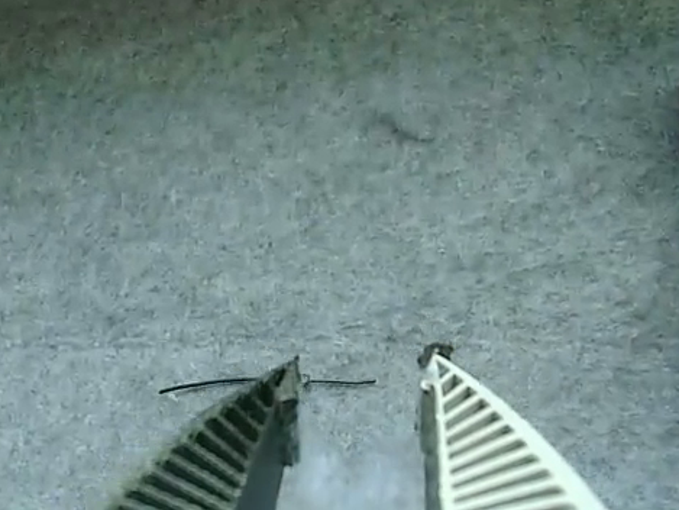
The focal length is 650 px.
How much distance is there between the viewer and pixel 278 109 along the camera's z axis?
0.36 meters

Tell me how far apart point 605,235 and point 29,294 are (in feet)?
0.99

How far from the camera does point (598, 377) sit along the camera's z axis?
289mm

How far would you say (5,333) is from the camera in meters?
0.36

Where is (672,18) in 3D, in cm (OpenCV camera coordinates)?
(15.9, -11.3, 32.4)

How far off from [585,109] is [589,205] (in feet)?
0.16

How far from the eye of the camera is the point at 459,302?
1.016 feet

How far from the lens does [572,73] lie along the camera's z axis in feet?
1.07

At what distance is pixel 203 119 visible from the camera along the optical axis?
36.6cm

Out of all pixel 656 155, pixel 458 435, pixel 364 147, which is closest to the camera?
pixel 458 435

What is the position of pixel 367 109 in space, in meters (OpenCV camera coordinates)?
(0.014, -0.076, 0.346)

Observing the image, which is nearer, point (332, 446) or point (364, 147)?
point (332, 446)

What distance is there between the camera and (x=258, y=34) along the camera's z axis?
37.2 centimetres

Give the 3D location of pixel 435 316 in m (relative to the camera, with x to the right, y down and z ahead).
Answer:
(0.045, 0.029, 0.311)

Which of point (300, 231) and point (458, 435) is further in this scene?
point (300, 231)

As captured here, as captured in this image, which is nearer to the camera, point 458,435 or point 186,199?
point 458,435

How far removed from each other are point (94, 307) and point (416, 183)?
18.5 centimetres

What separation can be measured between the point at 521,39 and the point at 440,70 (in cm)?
4.2

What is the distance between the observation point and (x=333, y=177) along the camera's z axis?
1.117 feet

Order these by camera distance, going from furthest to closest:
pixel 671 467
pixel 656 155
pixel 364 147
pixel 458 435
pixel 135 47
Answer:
pixel 135 47, pixel 364 147, pixel 656 155, pixel 671 467, pixel 458 435

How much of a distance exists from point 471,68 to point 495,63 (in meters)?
0.01

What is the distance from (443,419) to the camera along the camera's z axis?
11.2 cm

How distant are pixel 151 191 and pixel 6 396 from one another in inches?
5.38
